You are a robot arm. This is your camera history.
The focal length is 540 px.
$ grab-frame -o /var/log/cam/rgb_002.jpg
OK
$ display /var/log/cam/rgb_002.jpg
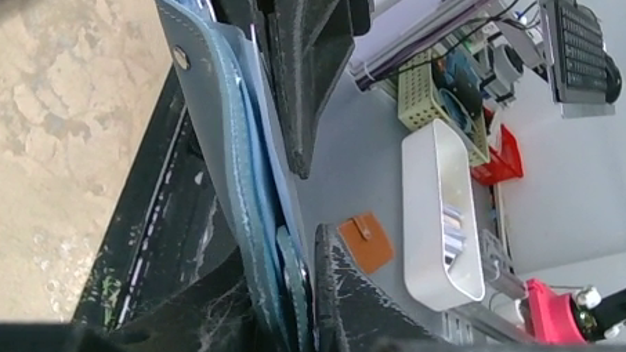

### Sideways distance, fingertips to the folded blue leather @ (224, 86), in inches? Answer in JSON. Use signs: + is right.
{"right_in": -0.5}

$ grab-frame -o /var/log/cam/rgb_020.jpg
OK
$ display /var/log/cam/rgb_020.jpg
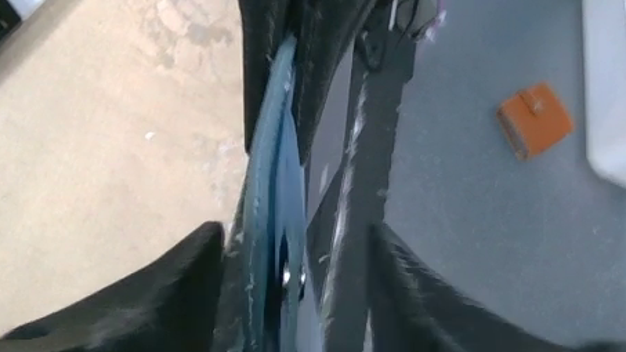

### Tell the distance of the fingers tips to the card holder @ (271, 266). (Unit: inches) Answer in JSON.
{"estimate_in": 1.4}

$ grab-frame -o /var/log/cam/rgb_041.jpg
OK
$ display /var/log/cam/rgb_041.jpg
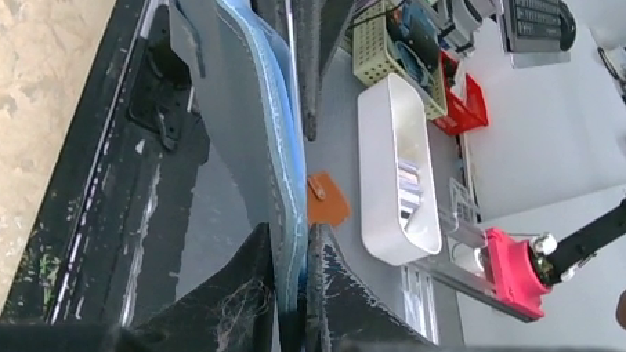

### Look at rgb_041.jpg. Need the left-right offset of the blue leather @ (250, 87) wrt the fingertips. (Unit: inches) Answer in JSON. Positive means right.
{"right_in": -0.4}

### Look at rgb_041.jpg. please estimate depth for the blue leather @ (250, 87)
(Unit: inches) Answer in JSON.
{"estimate_in": 5.1}

